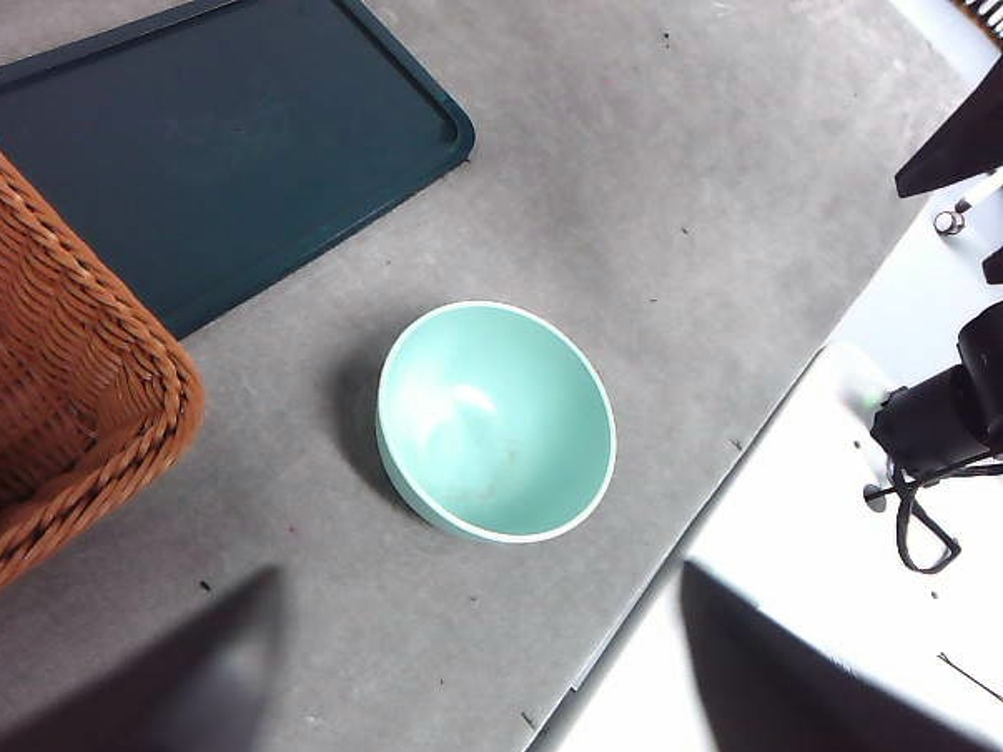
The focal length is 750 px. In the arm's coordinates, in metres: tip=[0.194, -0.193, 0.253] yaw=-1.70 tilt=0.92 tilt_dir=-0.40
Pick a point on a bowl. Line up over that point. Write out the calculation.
Bowl: at (494, 423)
Spot straight below the gripper: (301, 731)
Offset right in the image ~ 0.084 m
Offset up in the image ~ 0.155 m
Image right, in the arm's axes = (cos(yaw), sin(yaw)) = (cos(-1.70), sin(-1.70)) = (-0.129, -0.992)
Image up, in the arm's axes = (-sin(yaw), cos(yaw)) = (0.992, -0.129)
Move = offset right * image right + offset up * image up = 0.084 * (-0.129, -0.992) + 0.155 * (0.992, -0.129) = (0.143, -0.103) m
Goal = tip + move = (0.194, -0.193) + (0.143, -0.103) = (0.337, -0.296) m
Distance to move = sqrt(0.143**2 + (-0.103)**2) = 0.176 m
Lined up before moving (within 0.02 m)? 0.176 >= 0.02, so no
